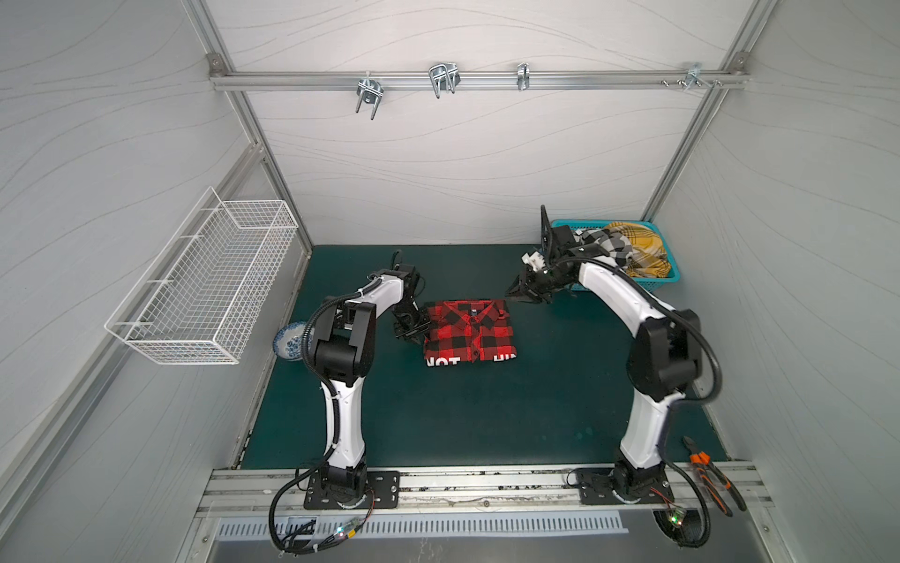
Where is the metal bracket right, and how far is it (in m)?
(694, 76), 0.790 m
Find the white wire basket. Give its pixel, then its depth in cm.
(206, 296), 70.2 cm
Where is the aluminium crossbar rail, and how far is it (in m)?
(494, 79), 0.811 m
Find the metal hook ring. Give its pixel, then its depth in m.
(523, 83), 0.805 m
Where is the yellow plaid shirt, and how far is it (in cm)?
(649, 257), 107.0 cm
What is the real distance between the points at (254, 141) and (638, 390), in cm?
108.6
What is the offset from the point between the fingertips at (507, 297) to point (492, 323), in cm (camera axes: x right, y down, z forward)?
-3.3, 7.9, 8.6
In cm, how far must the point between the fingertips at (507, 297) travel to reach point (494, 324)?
12.5
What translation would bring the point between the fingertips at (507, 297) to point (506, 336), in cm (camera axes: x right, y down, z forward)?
0.4, 11.3, 5.7
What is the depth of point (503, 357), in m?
0.933
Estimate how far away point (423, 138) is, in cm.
96.6
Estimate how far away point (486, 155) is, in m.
1.007
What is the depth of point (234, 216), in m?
0.809
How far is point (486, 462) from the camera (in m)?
0.786
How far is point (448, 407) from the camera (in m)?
0.879
